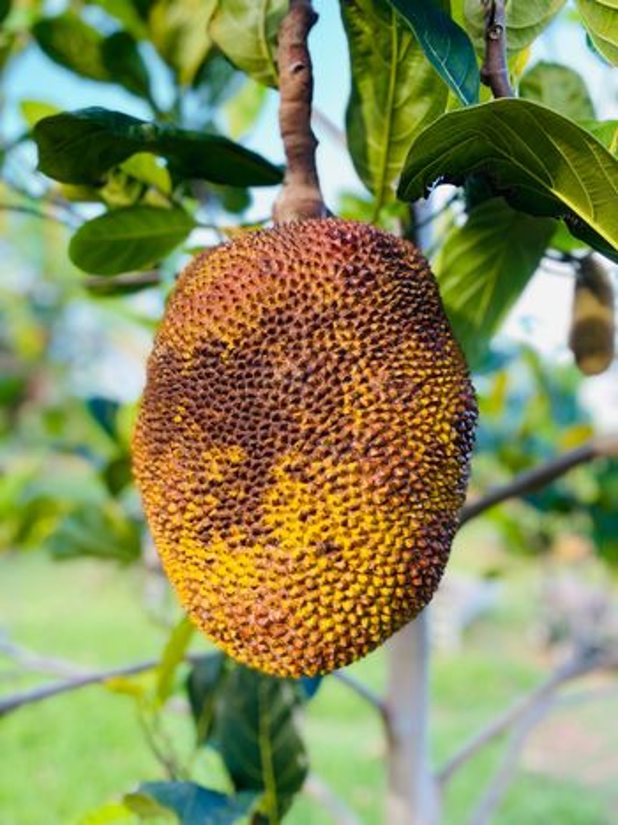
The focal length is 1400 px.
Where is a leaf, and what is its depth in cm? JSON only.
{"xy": [129, 136], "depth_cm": 84.2}
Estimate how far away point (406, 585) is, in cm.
77.0
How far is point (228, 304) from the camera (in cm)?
81.5
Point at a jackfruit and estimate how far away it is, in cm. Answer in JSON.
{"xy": [304, 444], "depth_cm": 78.4}
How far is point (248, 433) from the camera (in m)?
0.80
